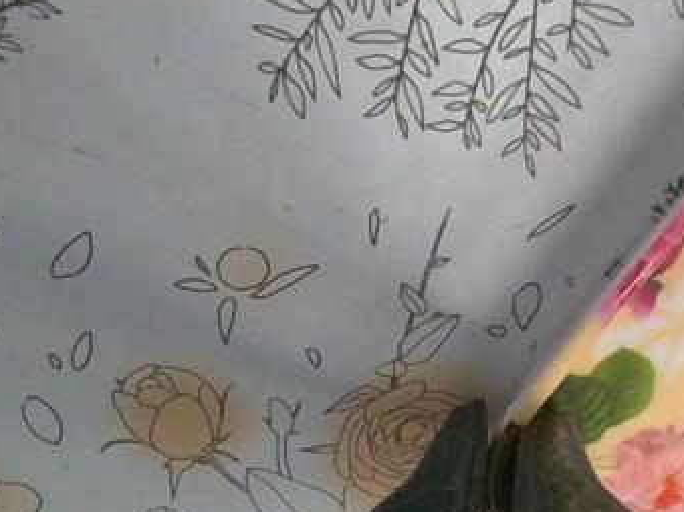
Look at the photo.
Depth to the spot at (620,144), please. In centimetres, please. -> 12.4cm
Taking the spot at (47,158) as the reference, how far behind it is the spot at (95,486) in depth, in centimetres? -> 2.8cm
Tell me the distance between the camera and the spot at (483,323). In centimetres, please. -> 13.9cm
